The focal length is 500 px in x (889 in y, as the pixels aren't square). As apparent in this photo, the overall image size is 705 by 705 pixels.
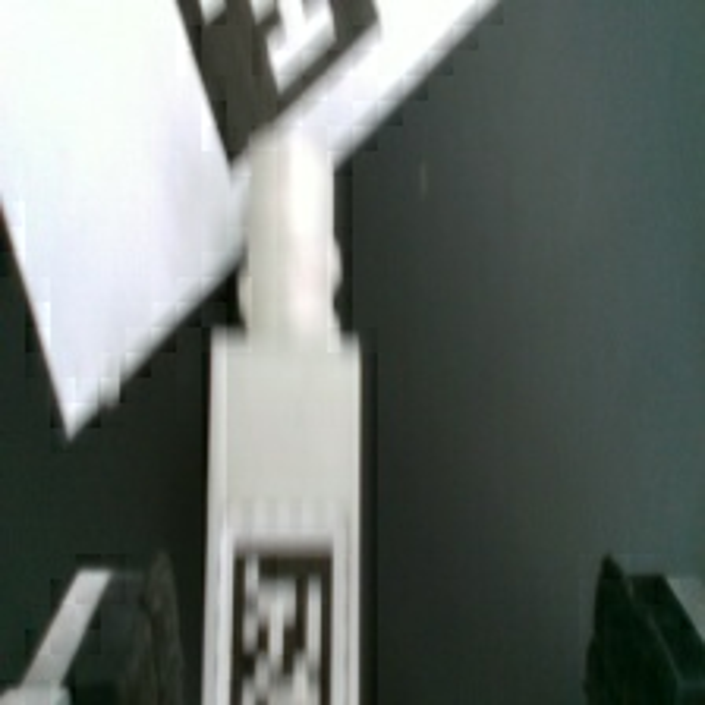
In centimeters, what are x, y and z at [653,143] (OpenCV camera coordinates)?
(8.5, -3.3, 14.3)

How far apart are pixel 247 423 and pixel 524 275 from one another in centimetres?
8.0

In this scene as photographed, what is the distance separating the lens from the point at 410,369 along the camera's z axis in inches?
5.23

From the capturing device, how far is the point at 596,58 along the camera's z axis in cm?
14.3

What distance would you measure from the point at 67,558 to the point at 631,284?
0.505ft

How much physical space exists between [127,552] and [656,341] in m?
0.145

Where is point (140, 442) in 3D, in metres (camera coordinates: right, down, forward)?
(-0.055, 0.013, 0.125)

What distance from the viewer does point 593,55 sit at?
14.3cm

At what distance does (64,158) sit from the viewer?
12.7cm

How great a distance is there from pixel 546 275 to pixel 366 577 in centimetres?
6.8

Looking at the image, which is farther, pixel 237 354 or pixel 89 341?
pixel 89 341

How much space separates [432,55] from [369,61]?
18 millimetres

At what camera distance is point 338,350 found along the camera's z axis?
101 mm

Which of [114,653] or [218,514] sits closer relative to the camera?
[114,653]

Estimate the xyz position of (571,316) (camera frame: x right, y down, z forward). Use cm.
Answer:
(5.9, -0.5, 13.8)

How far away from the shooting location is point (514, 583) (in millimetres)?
132

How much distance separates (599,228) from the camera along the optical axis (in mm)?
140

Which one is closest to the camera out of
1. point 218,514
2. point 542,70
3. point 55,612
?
point 218,514

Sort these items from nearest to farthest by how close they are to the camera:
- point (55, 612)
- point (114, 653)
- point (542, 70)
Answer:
1. point (114, 653)
2. point (55, 612)
3. point (542, 70)

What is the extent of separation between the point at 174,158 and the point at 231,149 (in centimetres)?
1.4

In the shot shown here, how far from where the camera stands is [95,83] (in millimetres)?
129

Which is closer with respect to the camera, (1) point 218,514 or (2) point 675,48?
(1) point 218,514

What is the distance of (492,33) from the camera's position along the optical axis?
5.53 inches
